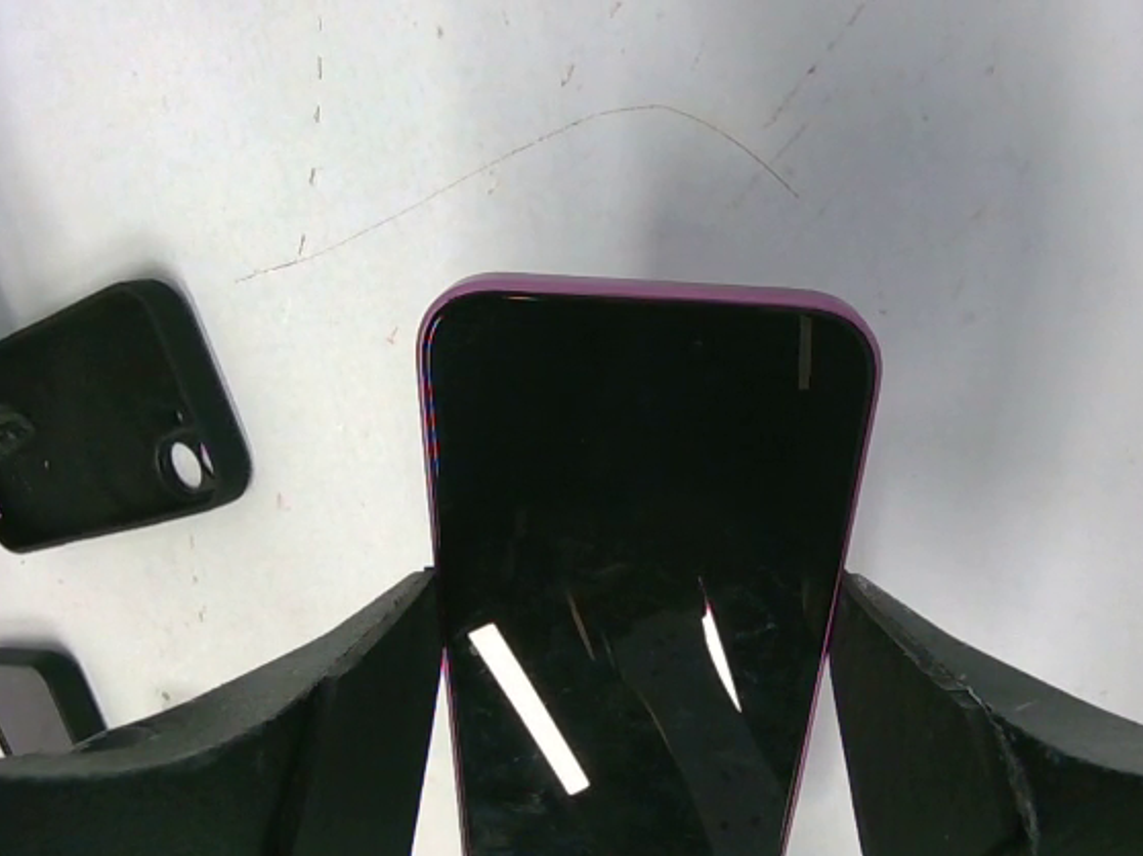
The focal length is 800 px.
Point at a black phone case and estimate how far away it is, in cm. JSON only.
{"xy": [115, 383], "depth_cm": 26.7}
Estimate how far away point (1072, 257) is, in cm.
14.6
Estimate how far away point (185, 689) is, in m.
0.320
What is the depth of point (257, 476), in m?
0.261
